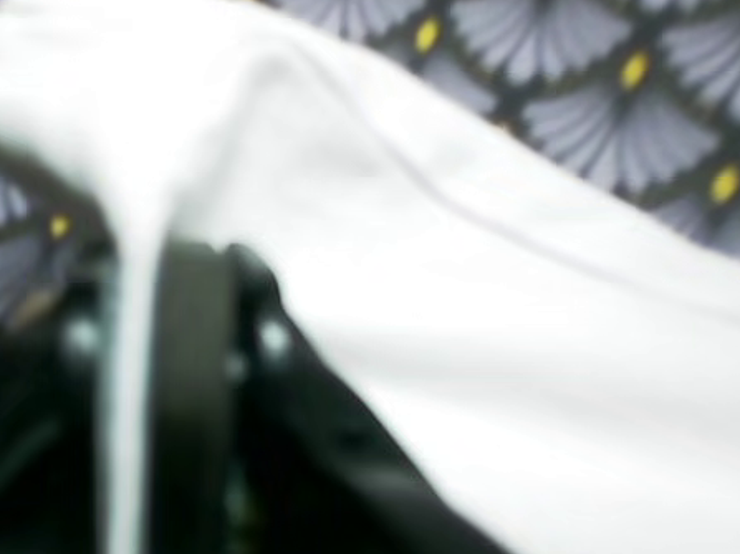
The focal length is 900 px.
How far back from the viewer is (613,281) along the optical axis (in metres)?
0.166

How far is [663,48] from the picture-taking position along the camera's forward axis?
0.189 metres

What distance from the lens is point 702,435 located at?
0.514 ft

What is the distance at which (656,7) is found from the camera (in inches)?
7.59

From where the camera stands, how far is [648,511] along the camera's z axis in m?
0.151

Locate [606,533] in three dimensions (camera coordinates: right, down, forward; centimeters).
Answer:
(3.5, 4.0, 14.9)

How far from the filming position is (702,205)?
177mm

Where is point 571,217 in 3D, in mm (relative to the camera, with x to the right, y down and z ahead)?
(33, -10, 172)

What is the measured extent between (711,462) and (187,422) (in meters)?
0.093

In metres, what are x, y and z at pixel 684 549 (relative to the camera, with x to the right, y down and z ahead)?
(0.046, 0.042, 0.149)

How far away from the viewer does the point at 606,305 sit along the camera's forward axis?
0.164 metres

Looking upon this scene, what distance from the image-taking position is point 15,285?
173 mm

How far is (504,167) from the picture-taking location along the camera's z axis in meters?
0.174
